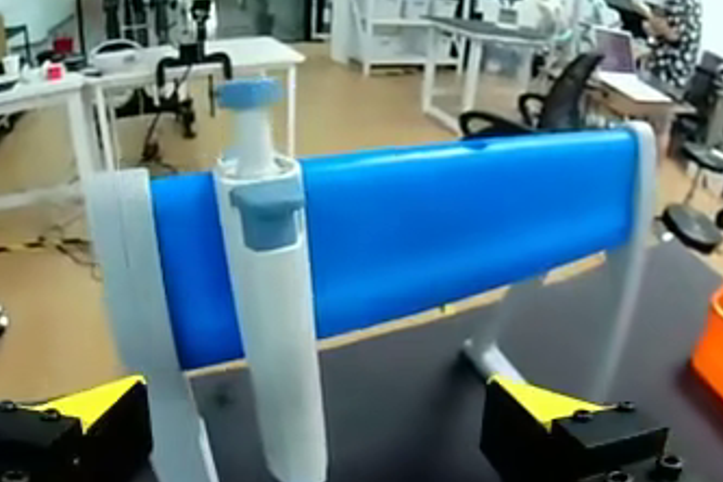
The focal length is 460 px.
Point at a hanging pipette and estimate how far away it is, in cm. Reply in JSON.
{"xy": [272, 324], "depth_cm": 13.1}
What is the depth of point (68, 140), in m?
2.795
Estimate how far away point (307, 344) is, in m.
0.137
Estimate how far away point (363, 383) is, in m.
0.398
